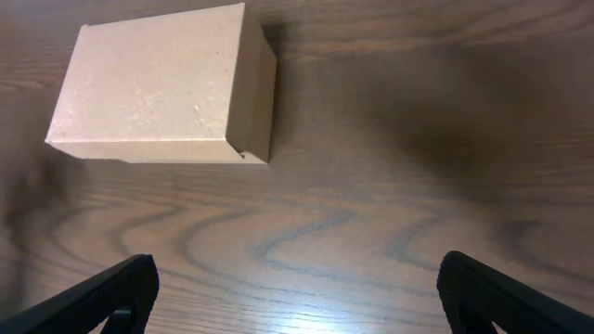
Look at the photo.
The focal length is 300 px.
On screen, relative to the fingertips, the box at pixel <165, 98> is higher.
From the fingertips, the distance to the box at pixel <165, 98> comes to 225 mm.
